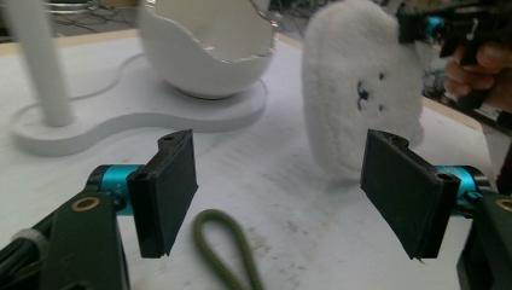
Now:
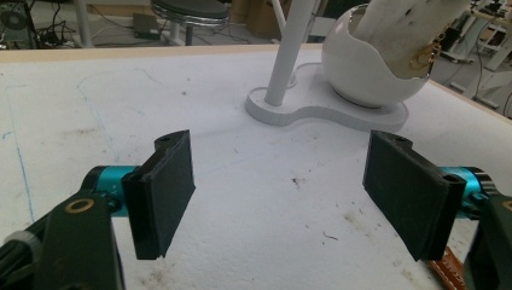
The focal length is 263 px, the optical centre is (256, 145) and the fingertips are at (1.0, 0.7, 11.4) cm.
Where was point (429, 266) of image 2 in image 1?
out of view
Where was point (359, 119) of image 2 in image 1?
[195, 118]
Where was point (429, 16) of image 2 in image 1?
out of view
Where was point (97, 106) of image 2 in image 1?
out of view
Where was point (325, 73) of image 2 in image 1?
[152, 65]
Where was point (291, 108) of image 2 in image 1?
[88, 124]
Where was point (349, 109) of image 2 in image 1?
[187, 107]
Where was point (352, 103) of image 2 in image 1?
[195, 98]
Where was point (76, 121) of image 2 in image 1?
out of view
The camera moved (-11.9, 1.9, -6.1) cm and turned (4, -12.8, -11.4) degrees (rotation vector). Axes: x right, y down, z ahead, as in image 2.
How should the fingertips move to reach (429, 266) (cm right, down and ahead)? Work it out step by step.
Same point in image 1: out of view, so can't triangulate
Estimated depth ≈ 18.7 cm
Right of the camera ≈ 12.5 cm
Down from the camera ≈ 8.7 cm
Offset = (right, down, depth) - fingertips = (12.5, 8.7, 18.7) - (1.0, 0.7, 11.4) = (11.5, 8.0, 7.3) cm
Would the fingertips close on that exact spot? no
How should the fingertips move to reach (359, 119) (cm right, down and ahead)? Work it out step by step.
Same point in image 1: (195, 118)
Lens distortion: small
Corrected for the turn = (195, 118) rotated by (-4, 12.8, 11.4) degrees = (259, 131)
Disparity in x = 259 - 359 = -100 px
Pixels from centre = 259 - 256 = 3 px
Depth = (focal length × move right - pixels from centre × move ahead) / disparity = (263 × (-11.9) - 3 × (-6.1)) / (-100) = (-3129.7 - (-18.3)) / (-100) = -3111.4 / (-100) = 31.1 cm
Right of the camera = (x - centre x) × depth / focal length = (359 - 256) × 31.1 / 263 = 12.2 cm
Down from the camera = (y - centre y) × depth / focal length = (119 - 145) × 31.1 / 263 = -3.1 cm
Offset = (right, down, depth) - fingertips = (12.2, -3.1, 31.1) - (1.0, 0.7, 11.4) = (11.2, -3.8, 19.7) cm
Would the fingertips close on that exact spot? no
